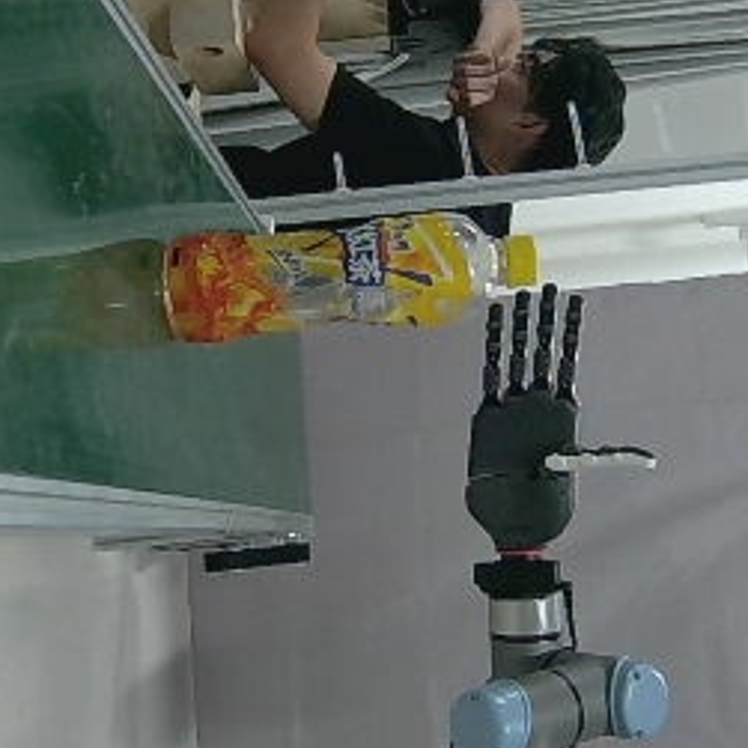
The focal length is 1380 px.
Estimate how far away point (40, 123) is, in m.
0.578
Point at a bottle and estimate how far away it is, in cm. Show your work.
Position in the image: (409, 269)
Endpoints: (347, 228), (354, 320)
Span in pixels = √((354 - 347)² + (320 - 228)²) = 92 px
Real span ≈ 5.9 cm
Distance = focal length × real span / span in pixels = 1380 × 5.9 / 92 = 88.5 cm
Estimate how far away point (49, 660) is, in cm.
117.7
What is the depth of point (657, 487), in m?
1.753
